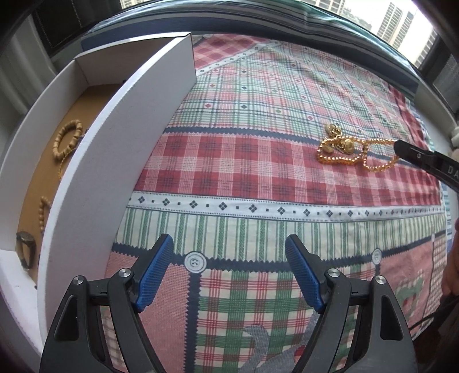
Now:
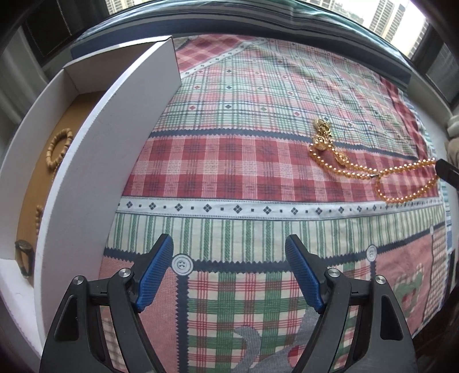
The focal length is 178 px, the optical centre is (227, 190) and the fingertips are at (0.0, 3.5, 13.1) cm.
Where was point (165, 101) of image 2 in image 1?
[180, 97]
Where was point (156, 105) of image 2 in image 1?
[172, 101]
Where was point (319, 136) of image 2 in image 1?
[331, 140]
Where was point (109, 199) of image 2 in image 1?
[120, 193]
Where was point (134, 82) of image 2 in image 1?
[153, 75]
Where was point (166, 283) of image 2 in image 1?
[178, 280]
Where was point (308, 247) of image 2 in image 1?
[318, 248]
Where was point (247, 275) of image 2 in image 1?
[260, 274]
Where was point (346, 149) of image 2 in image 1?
[355, 155]
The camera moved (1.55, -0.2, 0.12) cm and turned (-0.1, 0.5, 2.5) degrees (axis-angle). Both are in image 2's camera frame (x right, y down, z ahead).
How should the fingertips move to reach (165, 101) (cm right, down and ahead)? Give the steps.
Same point in image 1: (180, 97)
Lens distortion: too large to triangulate
Estimated depth ≈ 22.9 cm
Right of the camera ≈ -9.4 cm
Down from the camera ≈ -13.3 cm
From the fingertips = (right, down, depth) − fingertips = (-9.4, -13.3, 22.9) − (0.0, 3.5, 13.1) = (-9.4, -16.8, 9.8) cm
Is that point where the fingertips would close? no
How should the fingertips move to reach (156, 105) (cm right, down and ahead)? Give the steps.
Same point in image 1: (172, 101)
Lens distortion: too large to triangulate
Estimated depth ≈ 21.2 cm
Right of the camera ≈ -9.9 cm
Down from the camera ≈ -11.7 cm
From the fingertips = (right, down, depth) − fingertips = (-9.9, -11.7, 21.2) − (0.0, 3.5, 13.1) = (-9.9, -15.2, 8.1) cm
Is that point where the fingertips would close? no
